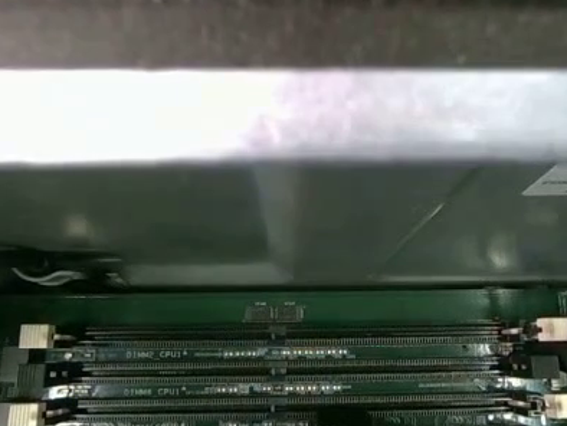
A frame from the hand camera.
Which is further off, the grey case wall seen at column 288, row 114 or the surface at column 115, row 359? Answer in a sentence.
Of the pair the grey case wall seen at column 288, row 114 and the surface at column 115, row 359, the one farther out is the surface at column 115, row 359.

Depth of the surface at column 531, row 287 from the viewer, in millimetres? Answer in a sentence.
The surface at column 531, row 287 lies at roughly 173 millimetres from the camera.

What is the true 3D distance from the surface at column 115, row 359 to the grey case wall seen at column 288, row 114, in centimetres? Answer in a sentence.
The distance from the surface at column 115, row 359 to the grey case wall seen at column 288, row 114 is 15.6 centimetres.

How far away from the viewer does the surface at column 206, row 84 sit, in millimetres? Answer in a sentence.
Relative to the camera, the surface at column 206, row 84 sits at a depth of 30 millimetres.

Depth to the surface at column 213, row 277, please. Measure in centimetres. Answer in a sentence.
From the viewpoint of this photo, the surface at column 213, row 277 is 16.6 centimetres away.

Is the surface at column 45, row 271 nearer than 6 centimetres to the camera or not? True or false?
false

